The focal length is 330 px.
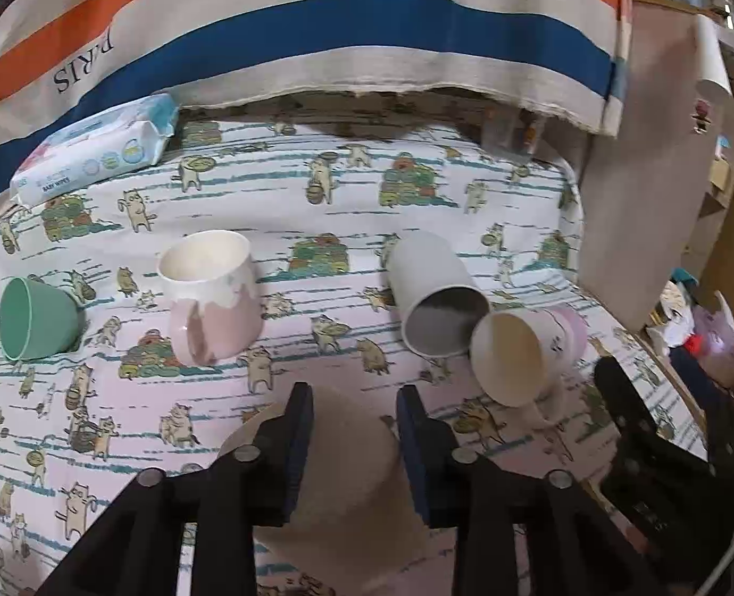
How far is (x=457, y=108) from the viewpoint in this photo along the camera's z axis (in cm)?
45.8

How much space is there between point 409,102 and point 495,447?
1.547ft

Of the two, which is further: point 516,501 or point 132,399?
point 132,399

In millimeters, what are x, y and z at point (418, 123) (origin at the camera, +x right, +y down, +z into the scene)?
(75, -247, 412)

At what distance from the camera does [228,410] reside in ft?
0.77

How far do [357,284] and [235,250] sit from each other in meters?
0.15

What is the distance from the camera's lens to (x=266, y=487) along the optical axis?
67 millimetres

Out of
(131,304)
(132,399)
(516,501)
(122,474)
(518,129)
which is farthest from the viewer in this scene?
(518,129)

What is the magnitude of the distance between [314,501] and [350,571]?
0.03m

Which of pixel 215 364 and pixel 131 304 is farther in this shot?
pixel 131 304

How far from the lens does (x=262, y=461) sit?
0.242ft

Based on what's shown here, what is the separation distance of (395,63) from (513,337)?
262 mm

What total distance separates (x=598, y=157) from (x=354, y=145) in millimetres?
374

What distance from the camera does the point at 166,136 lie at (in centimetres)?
24.7

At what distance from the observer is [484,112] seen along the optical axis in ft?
1.20

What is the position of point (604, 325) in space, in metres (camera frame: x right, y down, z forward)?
(0.333, 0.034, 0.369)

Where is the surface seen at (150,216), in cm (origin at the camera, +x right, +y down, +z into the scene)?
(-21.9, -8.6, 27.4)

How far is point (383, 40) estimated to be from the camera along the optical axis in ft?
0.73

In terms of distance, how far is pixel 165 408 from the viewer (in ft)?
0.73

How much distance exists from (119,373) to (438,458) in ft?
0.99

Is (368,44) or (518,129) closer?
(368,44)

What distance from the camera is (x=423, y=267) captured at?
0.29 metres

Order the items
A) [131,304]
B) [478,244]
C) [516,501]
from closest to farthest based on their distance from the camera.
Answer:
1. [516,501]
2. [131,304]
3. [478,244]
